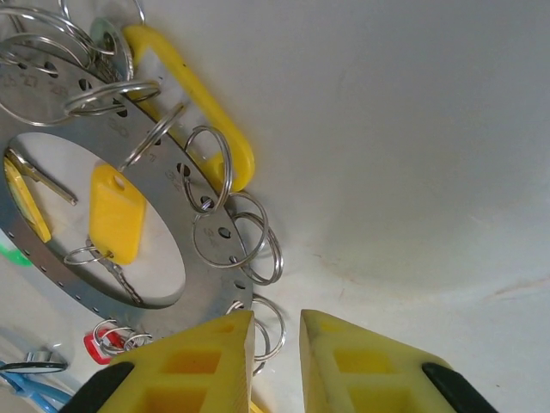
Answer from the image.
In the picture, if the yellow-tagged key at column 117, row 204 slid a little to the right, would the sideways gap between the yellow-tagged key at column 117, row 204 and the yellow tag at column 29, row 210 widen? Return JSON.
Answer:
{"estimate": "yes"}
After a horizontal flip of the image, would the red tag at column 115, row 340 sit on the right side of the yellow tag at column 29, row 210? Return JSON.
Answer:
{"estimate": "no"}
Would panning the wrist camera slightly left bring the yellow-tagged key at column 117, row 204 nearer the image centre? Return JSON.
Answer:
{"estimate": "yes"}
